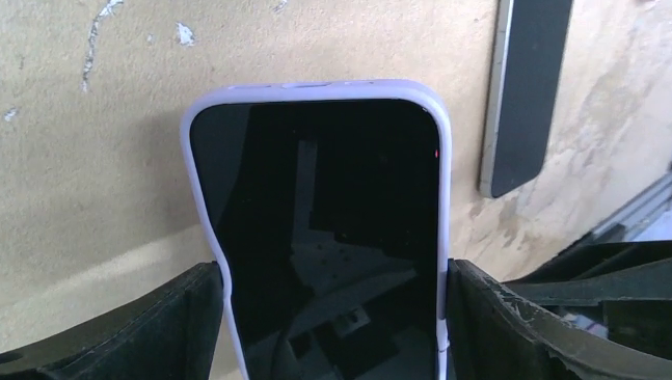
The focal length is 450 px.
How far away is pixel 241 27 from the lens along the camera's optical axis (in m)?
0.15

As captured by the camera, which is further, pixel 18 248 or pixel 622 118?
pixel 622 118

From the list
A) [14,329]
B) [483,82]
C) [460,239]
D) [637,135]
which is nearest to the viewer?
[14,329]

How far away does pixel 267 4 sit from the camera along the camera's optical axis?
0.16m

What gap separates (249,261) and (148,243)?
0.145 feet

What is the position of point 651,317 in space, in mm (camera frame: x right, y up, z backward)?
(133, -54, -179)

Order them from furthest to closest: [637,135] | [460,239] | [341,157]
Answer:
[637,135] > [460,239] > [341,157]

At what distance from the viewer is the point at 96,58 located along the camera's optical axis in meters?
0.13

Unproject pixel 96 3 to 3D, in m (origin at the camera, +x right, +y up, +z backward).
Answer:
(-0.067, 0.052, -0.127)

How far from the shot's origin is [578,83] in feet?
1.07

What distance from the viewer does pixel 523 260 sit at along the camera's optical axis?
379mm

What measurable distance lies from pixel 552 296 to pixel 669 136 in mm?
512

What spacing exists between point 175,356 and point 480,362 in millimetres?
72

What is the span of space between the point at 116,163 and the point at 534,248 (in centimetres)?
34.6

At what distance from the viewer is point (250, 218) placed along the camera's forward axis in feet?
0.44

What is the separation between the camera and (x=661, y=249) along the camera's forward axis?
6.98 inches

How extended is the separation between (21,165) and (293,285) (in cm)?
8.6

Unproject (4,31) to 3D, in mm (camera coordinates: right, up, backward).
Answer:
(-84, 40, -118)

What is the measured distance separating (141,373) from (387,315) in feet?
0.27

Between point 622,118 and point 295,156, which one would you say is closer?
point 295,156

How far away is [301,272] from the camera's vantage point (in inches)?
5.64

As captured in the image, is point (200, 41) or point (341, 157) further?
point (200, 41)

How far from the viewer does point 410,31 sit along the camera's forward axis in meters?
0.20
